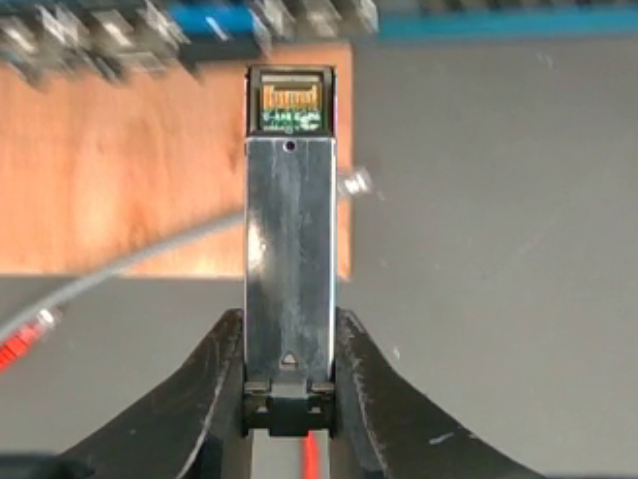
### what is distance of point (487, 466) to the camera
7.8 centimeters.

### What is the depth value of point (30, 152)?
39.6 centimeters.

### From where this photo was taken, how far away is point (429, 33)?
13.0 centimeters.

### Give the depth of point (33, 125) relative to the camera.
39.7 centimeters.

### Looking at this photo, what's the depth of point (400, 95)?
39.6 centimeters.

### What is the distance between point (33, 125) and point (400, 95), measured point to point?
19.5 centimeters.

### does the camera sit more than 20 centimeters from point (367, 53)
Reply YES or NO.
YES.

